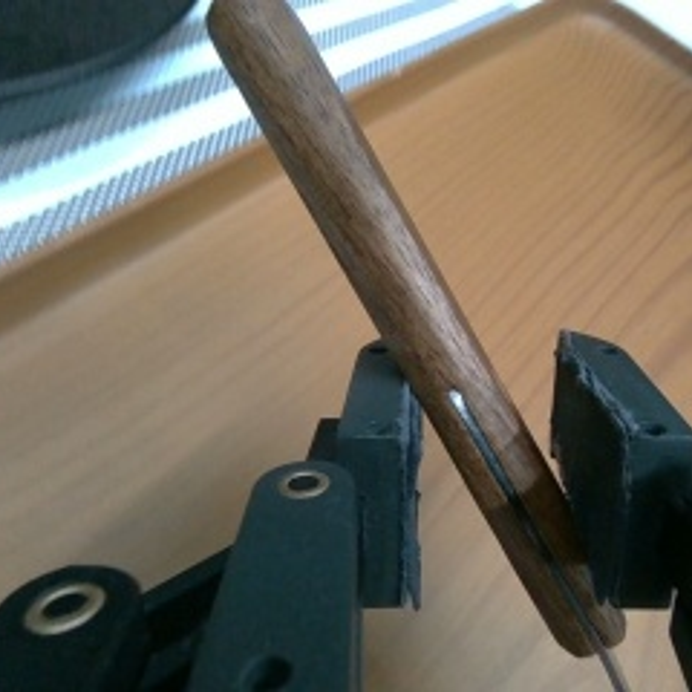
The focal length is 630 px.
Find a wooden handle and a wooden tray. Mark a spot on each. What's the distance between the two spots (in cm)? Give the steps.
Wooden handle: pixel (269, 53), depth ~ 7.6 cm
Wooden tray: pixel (61, 422), depth ~ 12.2 cm
Offset across the image ~ 7.3 cm
Depth offset = 12.2 - 7.6 = 4.6 cm
Distance = sqrt(offset across the image**2 + depth offset**2) = sqrt(7.3**2 + 4.6**2) = 8.6 cm
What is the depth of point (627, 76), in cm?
30.6
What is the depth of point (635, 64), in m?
0.319
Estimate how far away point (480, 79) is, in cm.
25.4
